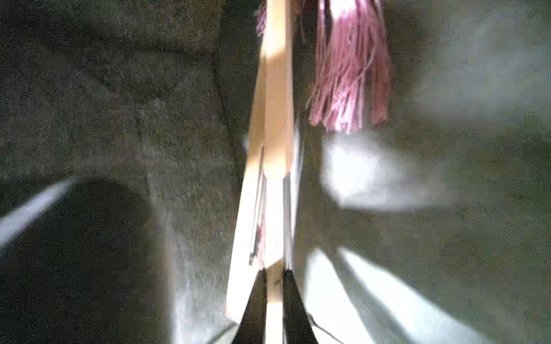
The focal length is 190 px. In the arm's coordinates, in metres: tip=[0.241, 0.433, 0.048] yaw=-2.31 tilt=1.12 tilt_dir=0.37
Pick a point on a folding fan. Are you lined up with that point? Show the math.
Folding fan: pixel (267, 178)
Where the gripper would land, going straight down: (324, 264)
Gap right in the image ≈ 0.011 m, ignoring height (the point only appears left of the landing spot because of the viewpoint)
Gap up in the image ≈ 0.048 m
Image right, in the arm's axes = (cos(yaw), sin(yaw)) = (cos(-2.31), sin(-2.31)) = (-0.674, -0.739)
Image up, in the arm's axes = (-sin(yaw), cos(yaw)) = (0.739, -0.674)
Move = gap right * image right + gap up * image up = 0.011 * (-0.674, -0.739) + 0.048 * (0.739, -0.674) = (0.028, -0.040) m
New position = tip + move = (0.241, 0.433) + (0.028, -0.040) = (0.269, 0.393) m
Length of the move = sqrt(0.028^2 + (-0.040)^2) = 0.049 m
Lined up (within 0.02 m)? 0.049 >= 0.02, so no
